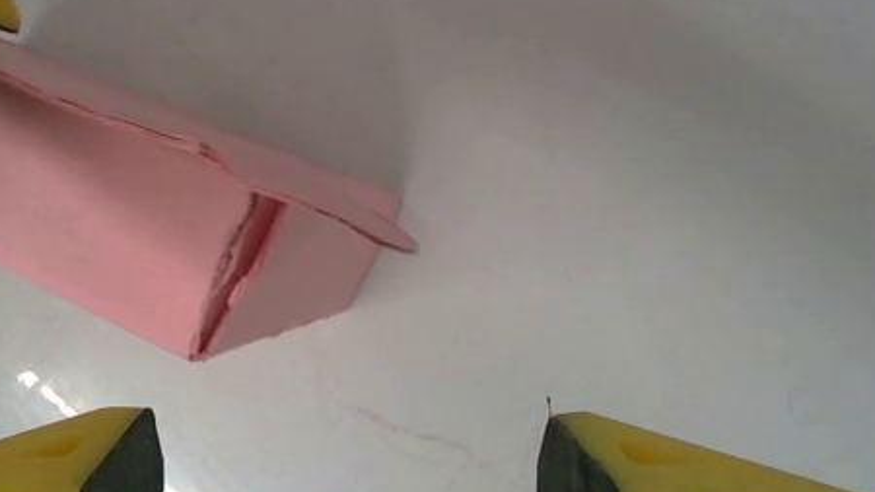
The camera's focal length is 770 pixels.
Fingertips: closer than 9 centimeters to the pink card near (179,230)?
Yes

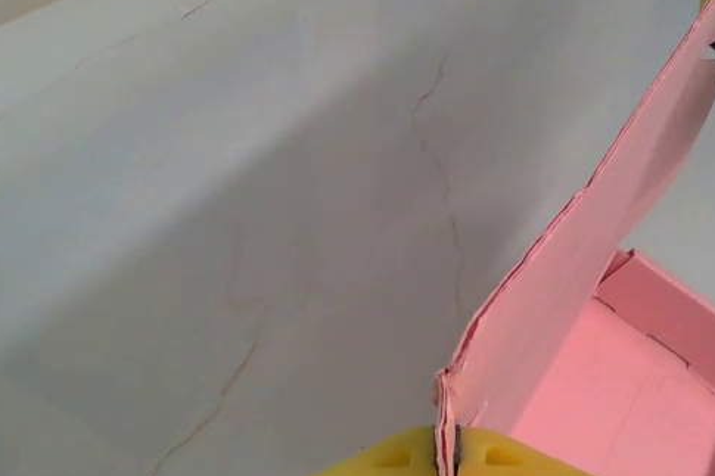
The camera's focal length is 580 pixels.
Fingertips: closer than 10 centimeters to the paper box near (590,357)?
No

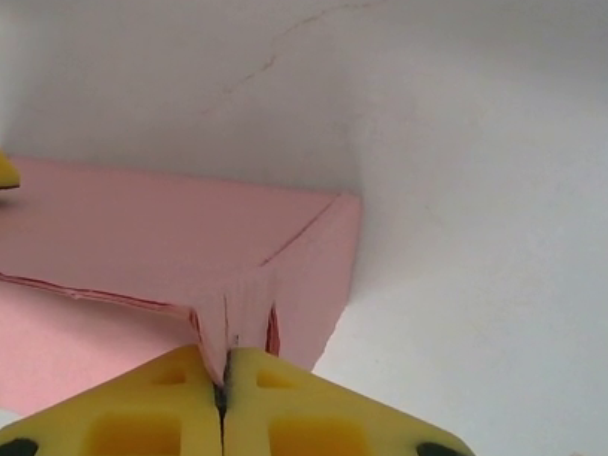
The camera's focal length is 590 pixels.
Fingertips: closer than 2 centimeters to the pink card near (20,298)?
No

